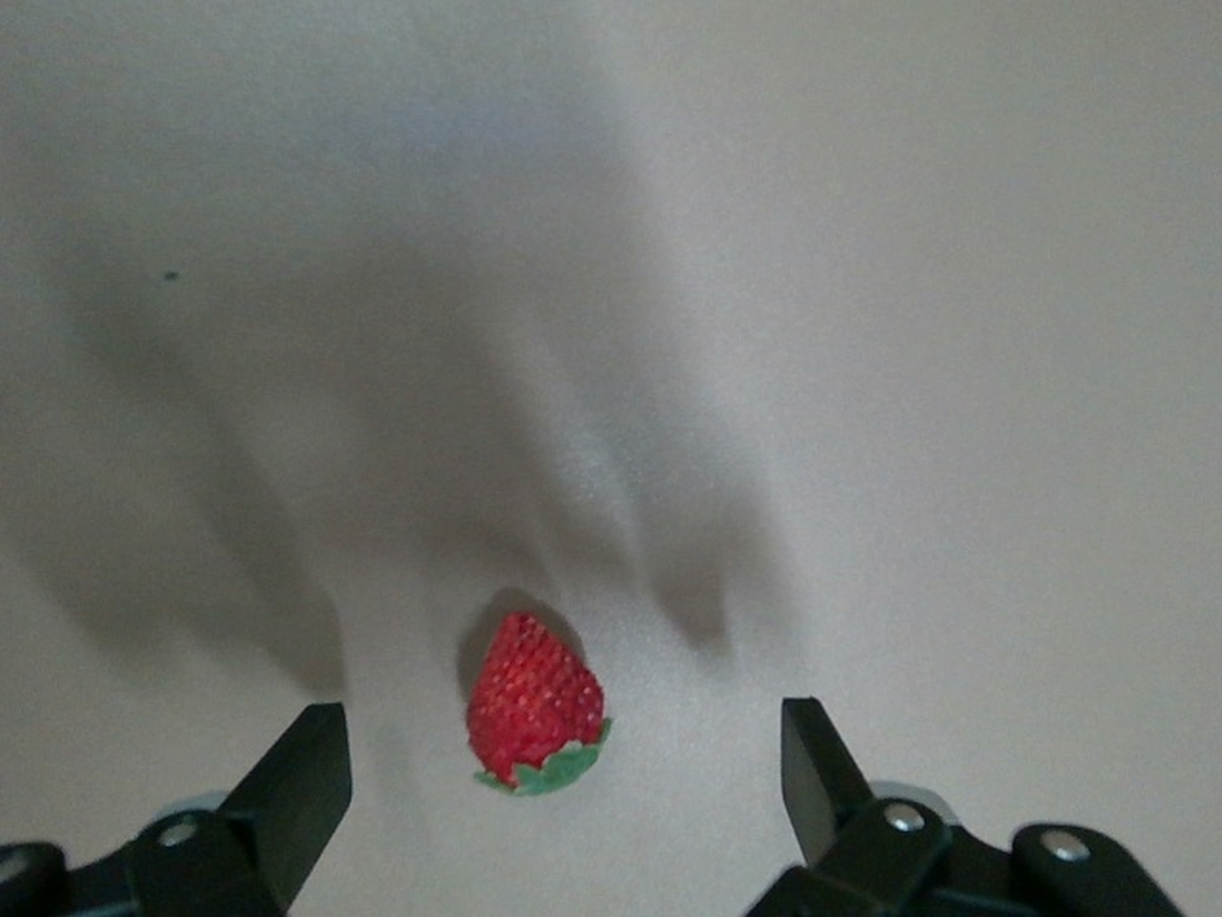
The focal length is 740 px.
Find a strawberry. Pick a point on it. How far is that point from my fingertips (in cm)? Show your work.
Where the fingertips would meet: pixel (567, 730), depth ≈ 16.4 cm
Strawberry: pixel (537, 725), depth ≈ 14.7 cm
Ahead = object depth - fingertip depth = 14.7 - 16.4 = -1.7 cm
Right of the fingertips ≈ -0.5 cm
Down from the fingertips ≈ -0.7 cm
Distance = √(ahead² + right² + down²) = √((-1.7)² + (-0.5)² + (-0.7)²) = 1.9 cm
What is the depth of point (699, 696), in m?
0.18
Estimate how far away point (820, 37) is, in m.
0.16
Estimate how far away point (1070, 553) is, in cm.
18.9
